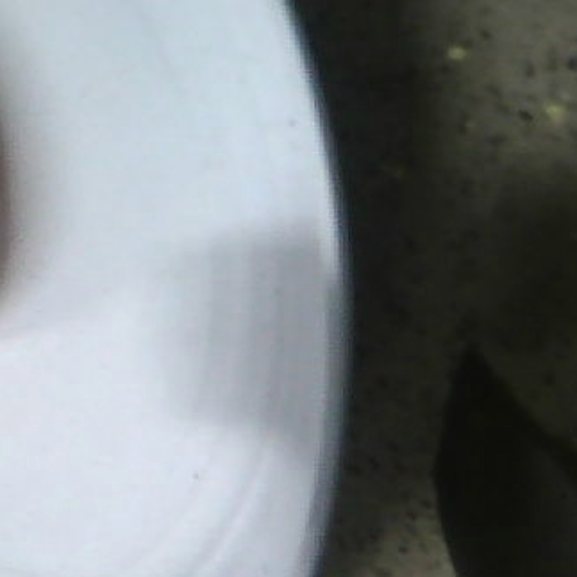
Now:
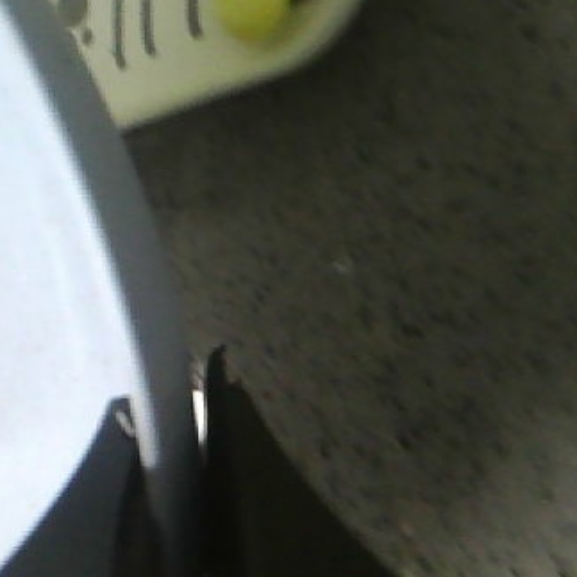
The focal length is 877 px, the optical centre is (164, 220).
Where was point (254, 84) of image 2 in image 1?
out of view
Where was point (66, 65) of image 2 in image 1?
moved
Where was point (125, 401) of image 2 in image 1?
moved
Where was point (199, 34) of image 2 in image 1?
out of view
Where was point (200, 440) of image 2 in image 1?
on the gripper
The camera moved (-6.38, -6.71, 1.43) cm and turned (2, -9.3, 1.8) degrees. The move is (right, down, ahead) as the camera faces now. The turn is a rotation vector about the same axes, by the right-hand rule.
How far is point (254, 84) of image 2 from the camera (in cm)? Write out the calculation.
In image 1: out of view, so can't triangulate
Estimated depth: about 21.6 cm
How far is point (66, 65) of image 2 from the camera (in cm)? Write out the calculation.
In image 1: it moved, so can't triangulate
Estimated depth: about 9.2 cm
